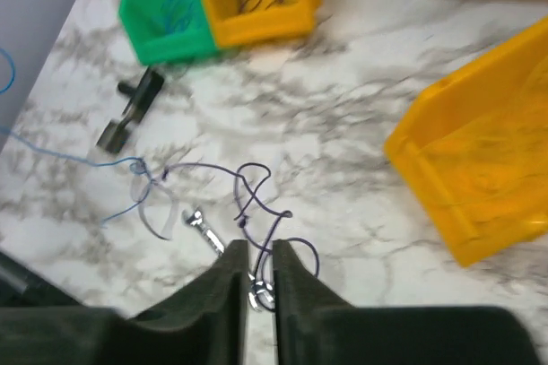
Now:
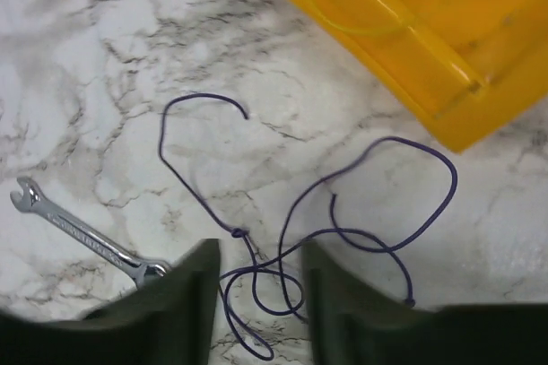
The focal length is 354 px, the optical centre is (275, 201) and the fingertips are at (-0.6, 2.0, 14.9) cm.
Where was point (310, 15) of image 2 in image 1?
[407, 182]
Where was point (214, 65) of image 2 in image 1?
[344, 187]
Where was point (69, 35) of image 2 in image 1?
[264, 141]
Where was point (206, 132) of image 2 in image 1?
[326, 218]
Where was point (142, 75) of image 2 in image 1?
[300, 176]
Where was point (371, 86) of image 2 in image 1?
[426, 225]
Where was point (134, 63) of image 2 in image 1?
[298, 169]
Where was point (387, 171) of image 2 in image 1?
[422, 272]
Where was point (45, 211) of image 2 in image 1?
[201, 229]
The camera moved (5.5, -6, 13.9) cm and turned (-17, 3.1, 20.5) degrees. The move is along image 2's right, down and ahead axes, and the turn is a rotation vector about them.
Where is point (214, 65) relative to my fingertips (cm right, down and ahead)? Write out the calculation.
In image 1: (344, 187)
Lens distortion: small
Without the rotation = (344, 187) rotated by (17, -3.1, -20.5) degrees = (299, 58)
Shift in x = 299 - 214 = 85 px
Pixels from centre = 299 - 275 = 24 px
Depth = (focal length · move right - pixels from centre · move ahead) / shift = (354 · 5.5 - 24 · 13.9) / 85 = (1947 - 333.6) / 85 = 1613.4 / 85 = 19.0 cm
Right of the camera = (x - centre x) · depth / focal length = (214 - 275) · 19.0 / 354 = -3.3 cm
Down from the camera = (y - centre y) · depth / focal length = (65 - 201) · 19.0 / 354 = -7.3 cm
From the fingertips = (right, down, depth) - fingertips = (-3.3, -7.3, 19.0) - (-0.6, 2.0, 14.9) = (-2.7, -9.3, 4.1) cm
Between the fingers? no
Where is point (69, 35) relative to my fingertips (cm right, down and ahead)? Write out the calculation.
In image 1: (264, 141)
Lens distortion: small
Without the rotation = (264, 141) rotated by (17, -3.1, -20.5) degrees = (201, 38)
Shift in x = 201 - 69 = 132 px
Pixels from centre = 201 - 275 = -74 px
Depth = (focal length · move right - pixels from centre · move ahead) / shift = (354 · 5.5 - (-74) · 13.9) / 132 = (1947 - (-1028.6)) / 132 = 2975.6 / 132 = 22.5 cm
Right of the camera ≈ -13.3 cm
Down from the camera ≈ -10.8 cm
From the fingertips = (right, down, depth) - fingertips = (-13.3, -10.8, 22.5) - (-0.6, 2.0, 14.9) = (-12.7, -12.8, 7.6) cm
Between the fingers? no
